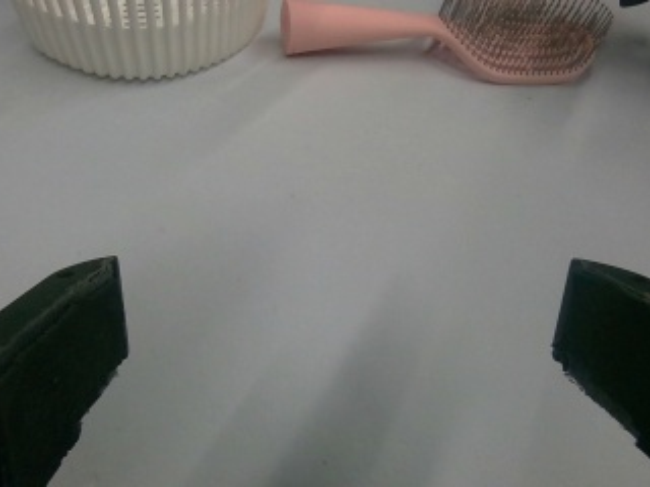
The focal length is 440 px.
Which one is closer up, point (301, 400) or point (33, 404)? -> Point (33, 404)
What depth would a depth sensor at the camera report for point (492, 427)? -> 15.5 centimetres
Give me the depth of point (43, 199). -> 17.5 centimetres
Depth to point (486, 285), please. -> 19.3 centimetres
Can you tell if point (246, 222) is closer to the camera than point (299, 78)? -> Yes
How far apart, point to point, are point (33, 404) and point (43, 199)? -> 14.3 centimetres
